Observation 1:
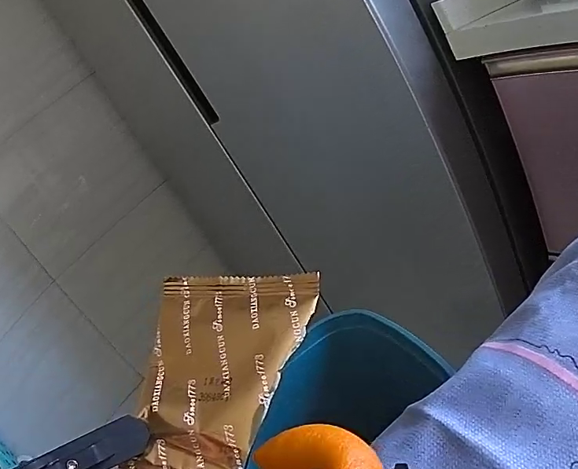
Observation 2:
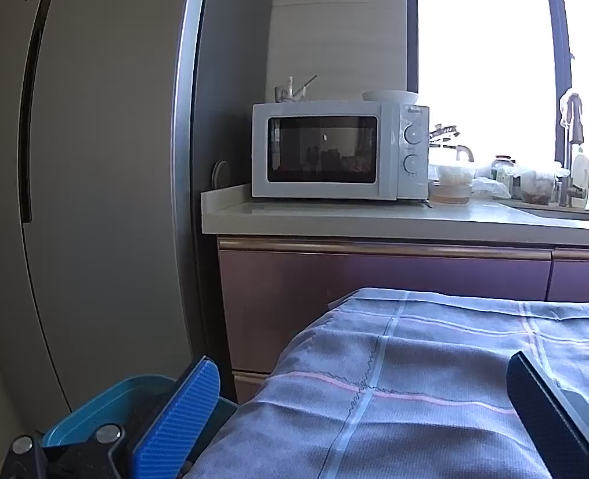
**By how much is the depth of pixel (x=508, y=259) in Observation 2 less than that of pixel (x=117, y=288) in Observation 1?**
66.2 centimeters

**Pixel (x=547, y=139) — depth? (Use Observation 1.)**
55.8 centimeters

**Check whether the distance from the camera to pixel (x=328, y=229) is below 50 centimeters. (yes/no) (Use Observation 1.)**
no

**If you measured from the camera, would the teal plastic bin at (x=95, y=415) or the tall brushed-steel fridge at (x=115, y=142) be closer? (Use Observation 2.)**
the teal plastic bin

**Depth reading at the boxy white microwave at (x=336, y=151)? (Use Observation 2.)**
86.5 centimeters

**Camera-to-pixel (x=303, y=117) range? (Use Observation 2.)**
86.7 centimeters

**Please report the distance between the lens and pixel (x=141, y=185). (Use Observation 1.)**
133.1 centimeters

